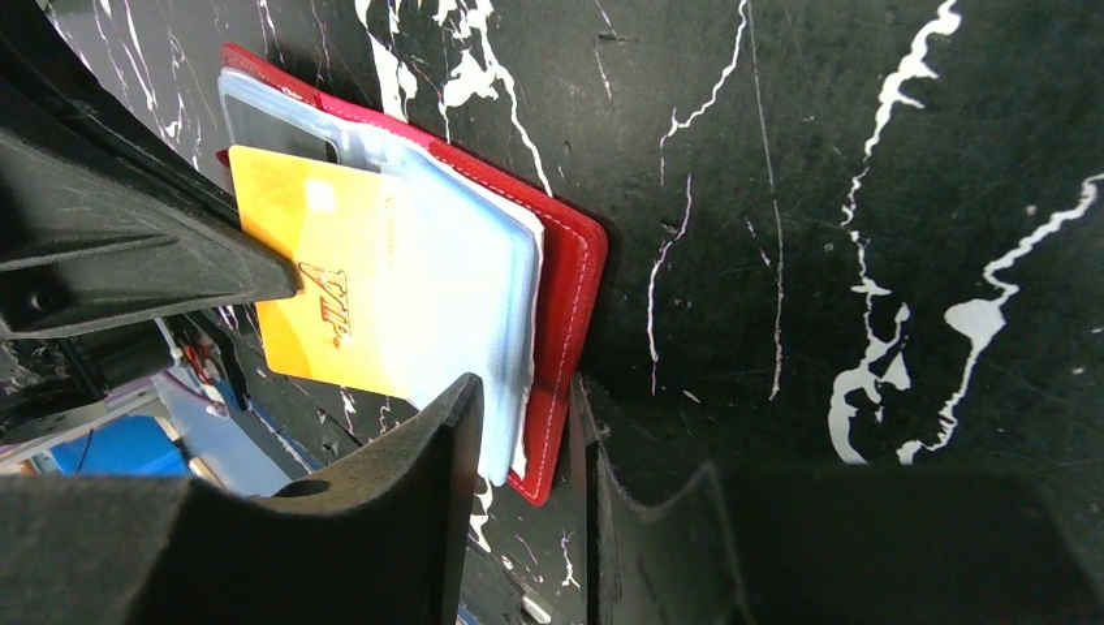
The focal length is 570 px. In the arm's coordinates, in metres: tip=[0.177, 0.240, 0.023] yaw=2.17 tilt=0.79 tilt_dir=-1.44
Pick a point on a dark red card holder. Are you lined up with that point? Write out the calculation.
Dark red card holder: at (577, 246)
Going straight down, the gripper lands at: (537, 375)
Offset right in the picture ~ 0.010 m
Offset up in the picture ~ 0.040 m
Picture right, in the arm's axes = (cos(yaw), sin(yaw)) = (cos(2.17), sin(2.17)) = (-0.564, 0.826)
Picture up, in the arm's axes = (-sin(yaw), cos(yaw)) = (-0.826, -0.564)
Move = offset right * picture right + offset up * picture up = 0.010 * (-0.564, 0.826) + 0.040 * (-0.826, -0.564) = (-0.039, -0.014) m
Target = tip + move = (0.177, 0.240) + (-0.039, -0.014) = (0.138, 0.226) m
Distance to move = sqrt((-0.039)**2 + (-0.014)**2) = 0.041 m
Lined up (within 0.02 m)? 0.041 >= 0.02, so no
